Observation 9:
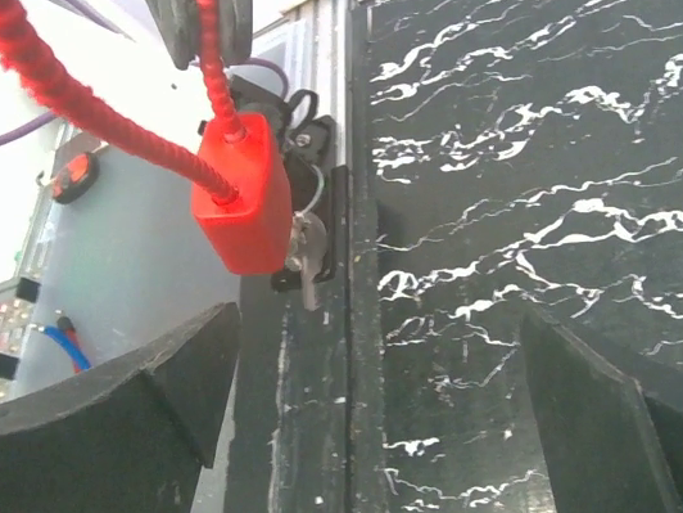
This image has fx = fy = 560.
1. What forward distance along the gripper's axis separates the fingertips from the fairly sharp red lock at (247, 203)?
I'd say 1.1cm.
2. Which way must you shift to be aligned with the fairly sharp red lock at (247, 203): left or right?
Left.
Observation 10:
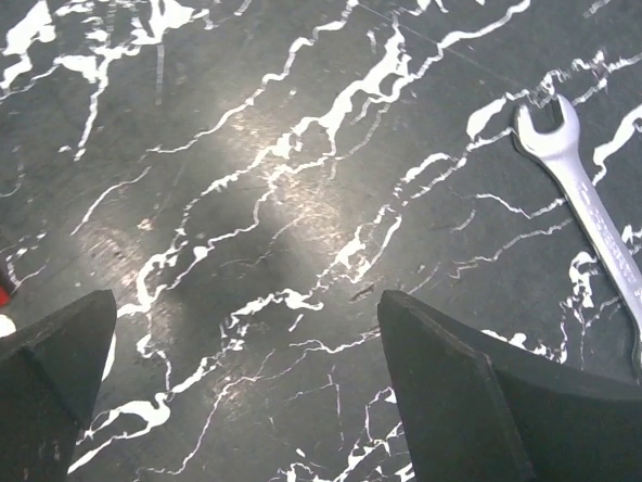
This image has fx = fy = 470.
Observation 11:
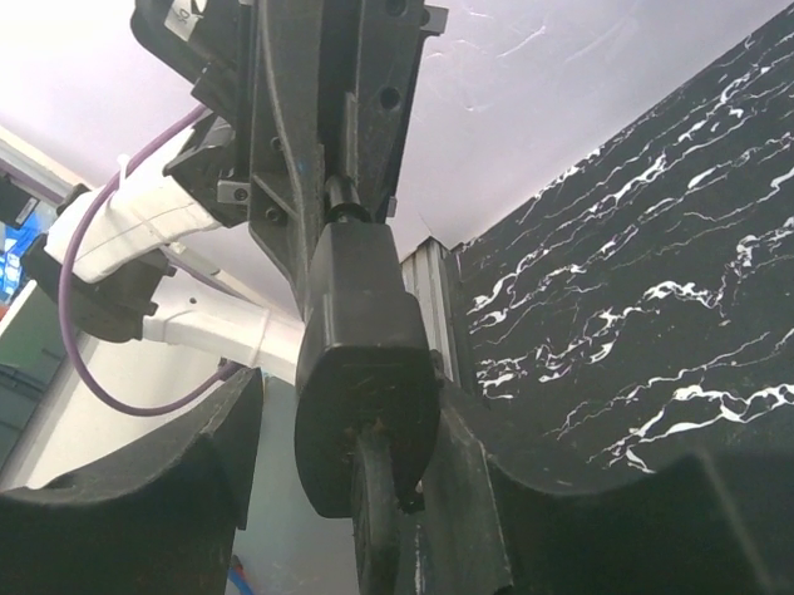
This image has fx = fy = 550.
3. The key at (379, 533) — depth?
9.6cm or so.
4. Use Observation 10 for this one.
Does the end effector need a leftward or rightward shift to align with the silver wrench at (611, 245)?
Should be right.
